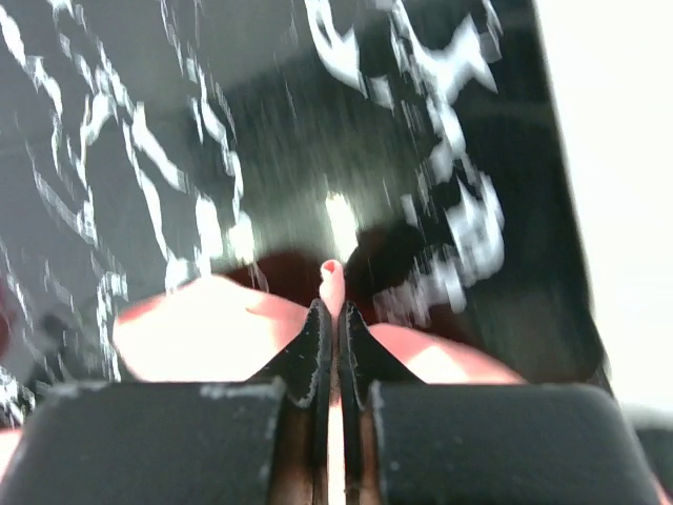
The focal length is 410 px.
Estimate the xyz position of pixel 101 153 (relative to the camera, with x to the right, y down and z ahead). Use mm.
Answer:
(-104, -45, 178)

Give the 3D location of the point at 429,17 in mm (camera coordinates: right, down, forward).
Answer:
(25, -68, 116)

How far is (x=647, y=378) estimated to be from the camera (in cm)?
13.6

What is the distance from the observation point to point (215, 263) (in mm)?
180

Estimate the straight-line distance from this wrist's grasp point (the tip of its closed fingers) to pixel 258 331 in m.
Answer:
0.043

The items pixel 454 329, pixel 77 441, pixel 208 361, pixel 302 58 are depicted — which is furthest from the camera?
pixel 208 361

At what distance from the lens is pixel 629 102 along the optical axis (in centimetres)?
10.7

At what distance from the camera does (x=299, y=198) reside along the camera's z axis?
15.3 centimetres

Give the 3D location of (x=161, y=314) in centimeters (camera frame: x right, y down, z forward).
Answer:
(-8.8, 2.8, 20.1)

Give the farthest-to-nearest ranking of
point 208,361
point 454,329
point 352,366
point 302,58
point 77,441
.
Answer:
point 208,361, point 454,329, point 302,58, point 352,366, point 77,441

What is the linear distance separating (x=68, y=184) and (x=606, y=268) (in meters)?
0.223

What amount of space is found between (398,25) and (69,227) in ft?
0.598

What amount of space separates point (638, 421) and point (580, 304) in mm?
50

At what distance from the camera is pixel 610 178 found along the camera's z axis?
0.376ft

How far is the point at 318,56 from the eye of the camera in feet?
0.428

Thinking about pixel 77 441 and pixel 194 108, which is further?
pixel 194 108

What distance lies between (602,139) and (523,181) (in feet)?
0.074

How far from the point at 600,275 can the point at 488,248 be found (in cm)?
3.4

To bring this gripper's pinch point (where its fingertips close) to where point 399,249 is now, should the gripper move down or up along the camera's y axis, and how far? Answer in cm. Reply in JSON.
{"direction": "up", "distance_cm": 2.2}

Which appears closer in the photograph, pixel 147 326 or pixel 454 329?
pixel 454 329

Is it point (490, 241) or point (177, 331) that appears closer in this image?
point (490, 241)

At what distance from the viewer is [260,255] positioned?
170 millimetres

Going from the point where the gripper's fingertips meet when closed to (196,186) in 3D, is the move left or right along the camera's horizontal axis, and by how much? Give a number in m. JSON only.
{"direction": "left", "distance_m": 0.057}

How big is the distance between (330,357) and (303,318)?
0.076m

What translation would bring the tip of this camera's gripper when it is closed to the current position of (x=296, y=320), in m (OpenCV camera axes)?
(-0.017, 0.006, 0.019)

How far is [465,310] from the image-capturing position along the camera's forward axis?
148mm

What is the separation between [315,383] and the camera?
3.06 inches
